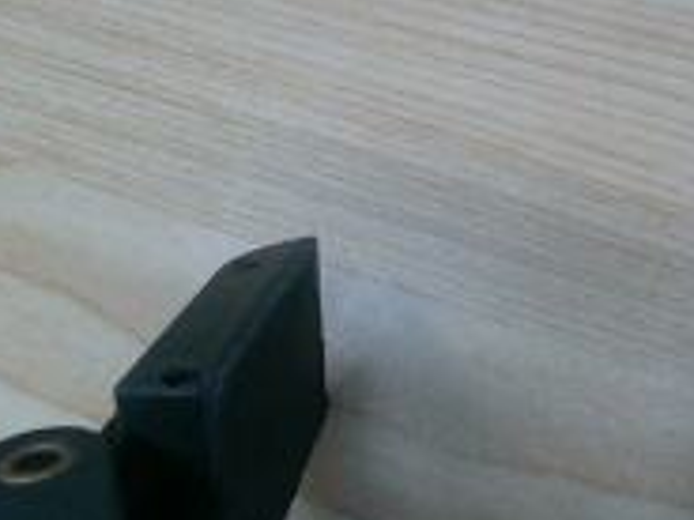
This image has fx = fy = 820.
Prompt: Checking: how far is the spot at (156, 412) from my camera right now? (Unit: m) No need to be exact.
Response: 0.07 meters.

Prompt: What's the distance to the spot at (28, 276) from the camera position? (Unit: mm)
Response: 130 millimeters.

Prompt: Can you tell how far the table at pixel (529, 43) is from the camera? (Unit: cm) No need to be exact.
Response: 14 centimeters.

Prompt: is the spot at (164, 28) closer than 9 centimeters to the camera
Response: No.

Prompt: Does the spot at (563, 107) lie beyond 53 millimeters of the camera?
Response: Yes.

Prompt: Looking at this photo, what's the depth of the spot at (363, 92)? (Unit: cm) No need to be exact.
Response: 14 centimeters.

